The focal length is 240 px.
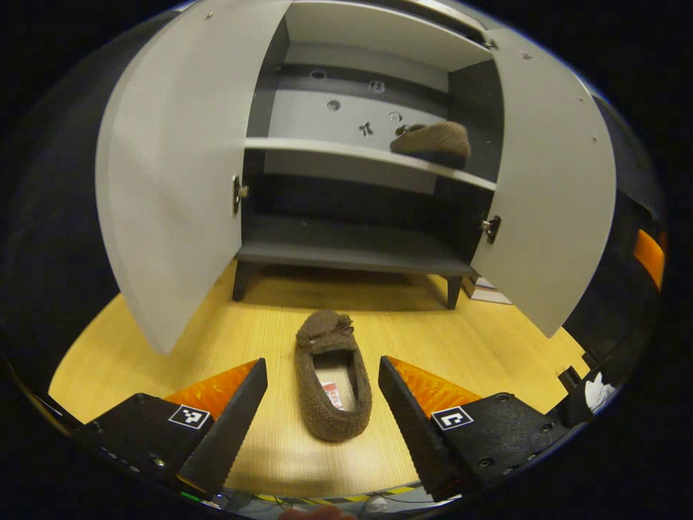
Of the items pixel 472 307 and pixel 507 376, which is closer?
pixel 507 376

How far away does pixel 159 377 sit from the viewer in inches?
7.78

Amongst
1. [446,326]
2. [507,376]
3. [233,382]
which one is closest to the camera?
[233,382]

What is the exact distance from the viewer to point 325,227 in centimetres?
52.1

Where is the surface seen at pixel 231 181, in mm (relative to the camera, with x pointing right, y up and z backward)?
(-159, 126, -277)

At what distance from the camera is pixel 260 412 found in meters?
0.21

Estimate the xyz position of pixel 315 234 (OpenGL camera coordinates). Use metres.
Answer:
(-0.065, 0.060, -0.471)

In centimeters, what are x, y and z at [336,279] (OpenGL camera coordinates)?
(-2.2, -5.2, -52.5)

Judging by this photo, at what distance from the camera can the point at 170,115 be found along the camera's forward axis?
10.4 centimetres

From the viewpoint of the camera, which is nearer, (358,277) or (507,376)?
(507,376)

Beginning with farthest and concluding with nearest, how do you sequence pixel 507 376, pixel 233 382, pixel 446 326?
pixel 446 326 > pixel 507 376 > pixel 233 382

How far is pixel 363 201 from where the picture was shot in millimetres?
609

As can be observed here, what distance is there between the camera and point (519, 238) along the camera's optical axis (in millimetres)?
305

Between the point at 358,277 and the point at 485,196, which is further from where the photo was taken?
the point at 358,277

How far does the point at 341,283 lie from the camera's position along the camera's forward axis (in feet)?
1.69

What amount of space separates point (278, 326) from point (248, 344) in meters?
0.07

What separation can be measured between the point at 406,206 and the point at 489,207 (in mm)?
279

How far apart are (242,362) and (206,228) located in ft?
0.70

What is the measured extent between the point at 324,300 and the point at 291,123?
20.15 inches

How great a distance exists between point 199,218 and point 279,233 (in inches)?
9.28

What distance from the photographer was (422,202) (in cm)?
62.9

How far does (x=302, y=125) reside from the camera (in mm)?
505

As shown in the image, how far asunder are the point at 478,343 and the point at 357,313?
10.21 inches
